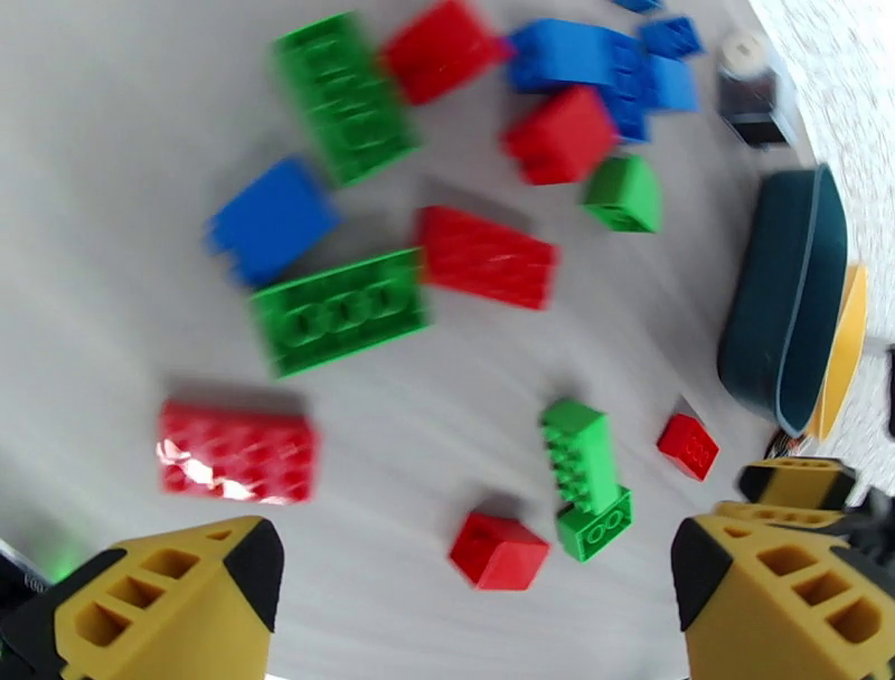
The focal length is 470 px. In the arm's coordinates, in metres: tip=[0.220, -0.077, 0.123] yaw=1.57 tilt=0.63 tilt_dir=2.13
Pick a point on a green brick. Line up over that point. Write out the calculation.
Green brick: at (352, 107)
Going straight down, the gripper lands at: (315, 408)
Offset right in the image ~ 0.009 m
Offset up in the image ~ 0.119 m
Image right, in the arm's axes = (cos(yaw), sin(yaw)) = (cos(1.57), sin(1.57)) = (0.001, 1.000)
Image up, in the arm's axes = (-sin(yaw), cos(yaw)) = (-1.000, 0.001)
Move = offset right * image right + offset up * image up = 0.009 * (0.001, 1.000) + 0.119 * (-1.000, 0.001) = (-0.119, 0.009) m
New position = tip + move = (0.220, -0.077) + (-0.119, 0.009) = (0.101, -0.068) m
Length of the move = sqrt((-0.119)**2 + 0.009**2) = 0.119 m
Already lined up (within 0.02 m)? 0.119 >= 0.02, so no
